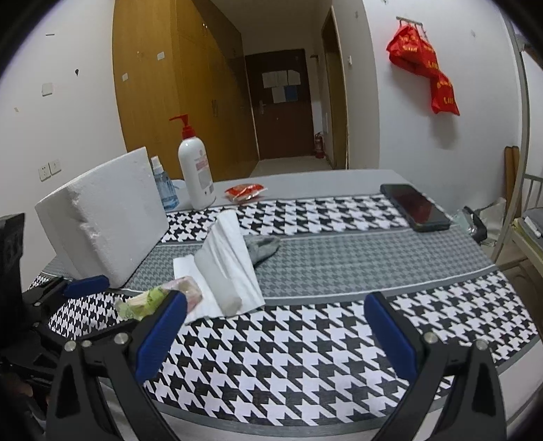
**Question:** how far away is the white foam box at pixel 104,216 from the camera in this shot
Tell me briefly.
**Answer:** Roughly 218mm from the viewpoint.

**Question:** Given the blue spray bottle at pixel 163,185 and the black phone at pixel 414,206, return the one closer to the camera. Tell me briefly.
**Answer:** Should be the black phone.

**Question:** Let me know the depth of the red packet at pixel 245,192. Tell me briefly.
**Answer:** 415mm, roughly.

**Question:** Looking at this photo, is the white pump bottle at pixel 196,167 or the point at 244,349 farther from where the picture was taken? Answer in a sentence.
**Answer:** That's the white pump bottle at pixel 196,167.

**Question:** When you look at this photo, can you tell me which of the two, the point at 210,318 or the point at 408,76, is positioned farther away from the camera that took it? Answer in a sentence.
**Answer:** I think the point at 408,76.

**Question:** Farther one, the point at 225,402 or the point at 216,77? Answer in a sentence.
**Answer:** That would be the point at 216,77.

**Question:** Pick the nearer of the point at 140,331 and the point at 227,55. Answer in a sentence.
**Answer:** The point at 140,331 is closer.

